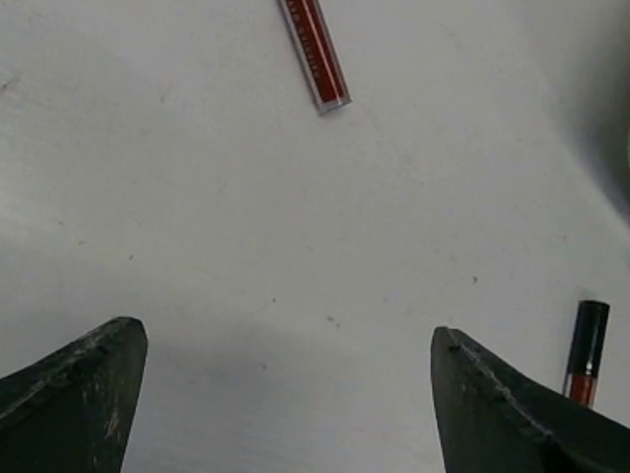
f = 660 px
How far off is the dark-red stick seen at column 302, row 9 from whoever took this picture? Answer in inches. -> 9.8
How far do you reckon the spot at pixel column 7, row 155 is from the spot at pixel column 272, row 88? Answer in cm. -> 9.7
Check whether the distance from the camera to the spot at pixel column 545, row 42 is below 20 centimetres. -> No.
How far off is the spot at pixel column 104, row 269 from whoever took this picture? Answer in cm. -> 21.6
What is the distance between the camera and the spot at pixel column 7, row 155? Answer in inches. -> 8.0
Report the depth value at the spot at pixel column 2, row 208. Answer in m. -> 0.202
